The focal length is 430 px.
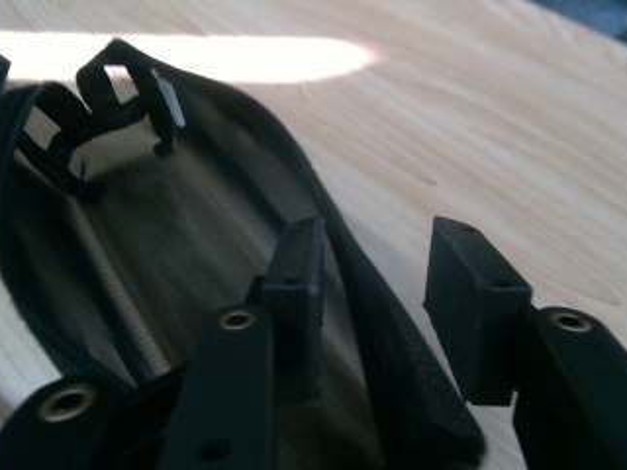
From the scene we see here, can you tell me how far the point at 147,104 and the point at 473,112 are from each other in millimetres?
175

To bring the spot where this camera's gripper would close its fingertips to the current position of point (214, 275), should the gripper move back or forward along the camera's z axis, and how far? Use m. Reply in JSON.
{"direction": "forward", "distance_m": 0.073}

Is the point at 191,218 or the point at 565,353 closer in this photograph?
the point at 565,353

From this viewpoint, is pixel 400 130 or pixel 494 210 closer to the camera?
pixel 494 210

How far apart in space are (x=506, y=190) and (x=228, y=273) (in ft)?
0.470

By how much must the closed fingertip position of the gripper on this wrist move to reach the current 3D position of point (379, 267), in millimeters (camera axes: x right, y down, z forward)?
(15, 8, 79)

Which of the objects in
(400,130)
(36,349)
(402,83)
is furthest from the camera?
(402,83)

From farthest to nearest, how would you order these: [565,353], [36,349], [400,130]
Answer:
[400,130], [36,349], [565,353]

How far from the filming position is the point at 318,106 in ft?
0.806

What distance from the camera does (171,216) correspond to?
203 mm

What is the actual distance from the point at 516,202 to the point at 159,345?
0.177 metres

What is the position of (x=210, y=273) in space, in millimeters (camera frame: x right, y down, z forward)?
(-44, 16, 185)

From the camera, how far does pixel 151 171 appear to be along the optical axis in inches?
8.61

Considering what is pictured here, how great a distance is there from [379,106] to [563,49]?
139mm

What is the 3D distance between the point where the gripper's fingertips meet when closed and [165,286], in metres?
0.106

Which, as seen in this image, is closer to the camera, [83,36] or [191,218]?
[191,218]

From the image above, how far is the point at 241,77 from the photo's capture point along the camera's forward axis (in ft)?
0.850

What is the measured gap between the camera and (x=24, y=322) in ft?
0.577

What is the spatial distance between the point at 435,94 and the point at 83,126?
7.39 inches

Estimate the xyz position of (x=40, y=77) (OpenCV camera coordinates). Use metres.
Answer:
(-0.164, -0.095, 0.262)

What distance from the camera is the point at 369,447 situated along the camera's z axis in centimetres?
14.3

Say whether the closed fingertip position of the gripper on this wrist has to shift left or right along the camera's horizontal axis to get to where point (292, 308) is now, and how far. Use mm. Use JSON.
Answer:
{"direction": "left", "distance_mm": 18}

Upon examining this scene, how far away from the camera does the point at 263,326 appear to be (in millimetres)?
70

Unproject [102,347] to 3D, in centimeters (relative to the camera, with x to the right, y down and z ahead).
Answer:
(-8.3, 4.4, 17.2)

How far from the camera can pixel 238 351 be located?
0.210 ft

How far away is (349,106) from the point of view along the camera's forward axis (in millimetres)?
245

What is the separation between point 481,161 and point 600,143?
7.3cm
